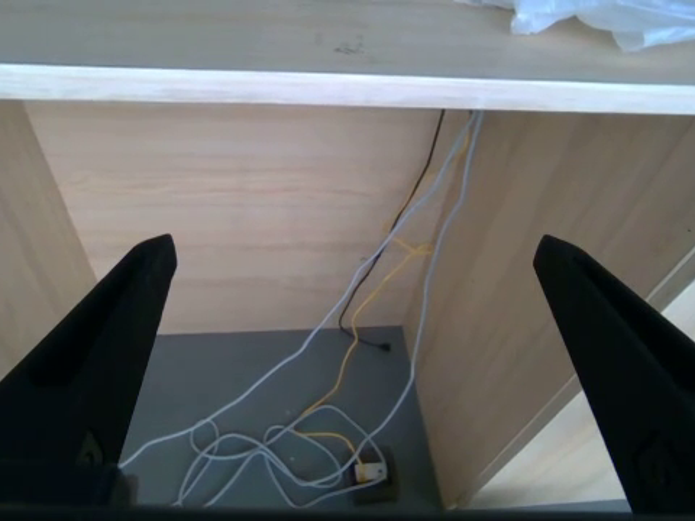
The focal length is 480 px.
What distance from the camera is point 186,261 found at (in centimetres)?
104.0

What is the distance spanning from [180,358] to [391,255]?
57.9 centimetres

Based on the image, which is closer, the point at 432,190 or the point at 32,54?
the point at 32,54

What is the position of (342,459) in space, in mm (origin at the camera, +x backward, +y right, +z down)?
(-1068, -11, 444)

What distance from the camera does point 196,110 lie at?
0.791 m

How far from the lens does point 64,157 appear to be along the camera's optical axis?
81.1cm

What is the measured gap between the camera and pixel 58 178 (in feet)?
2.746

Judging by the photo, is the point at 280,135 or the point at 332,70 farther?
the point at 280,135

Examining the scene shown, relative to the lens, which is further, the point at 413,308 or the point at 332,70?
the point at 413,308

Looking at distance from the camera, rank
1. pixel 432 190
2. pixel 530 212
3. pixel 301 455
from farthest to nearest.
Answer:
pixel 301 455 → pixel 432 190 → pixel 530 212

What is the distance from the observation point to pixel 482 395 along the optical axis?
853 millimetres

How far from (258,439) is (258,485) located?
0.320 ft

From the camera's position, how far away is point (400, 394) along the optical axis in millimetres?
1174

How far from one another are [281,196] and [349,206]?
13.9cm

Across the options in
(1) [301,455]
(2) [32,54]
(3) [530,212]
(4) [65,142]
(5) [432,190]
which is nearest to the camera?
(2) [32,54]

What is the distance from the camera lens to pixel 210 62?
247 mm

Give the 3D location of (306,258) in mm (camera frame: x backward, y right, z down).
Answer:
(-1075, -91, -2)

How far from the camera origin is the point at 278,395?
1.141 meters

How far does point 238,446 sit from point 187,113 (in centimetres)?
71.1

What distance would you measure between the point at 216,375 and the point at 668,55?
1.074 metres

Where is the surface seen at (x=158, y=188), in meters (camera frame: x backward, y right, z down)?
(-0.887, -0.350, -0.132)

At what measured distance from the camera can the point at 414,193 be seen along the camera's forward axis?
96.6cm
